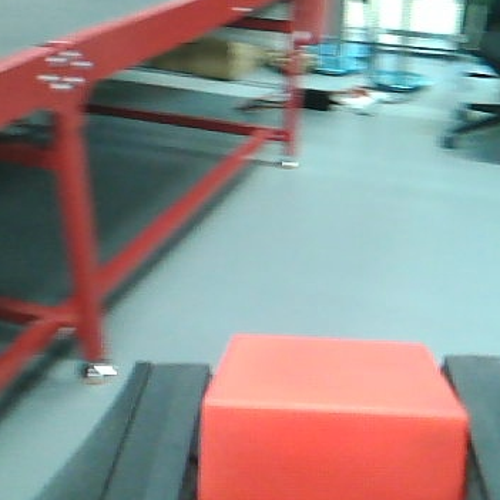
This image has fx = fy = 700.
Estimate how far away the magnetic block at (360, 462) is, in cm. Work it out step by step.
Physical span ≈ 3.4 cm
Edge pixels: (201, 456), (465, 467)
Span in the image = √((465 − 201)² + (467 − 456)²) = 264 px
Distance = focal length × physical span / span in the image = 700 × 3.4 / 264 = 9.0 cm
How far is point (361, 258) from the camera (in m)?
2.154
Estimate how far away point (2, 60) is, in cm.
121.8
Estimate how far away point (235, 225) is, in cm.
232.1
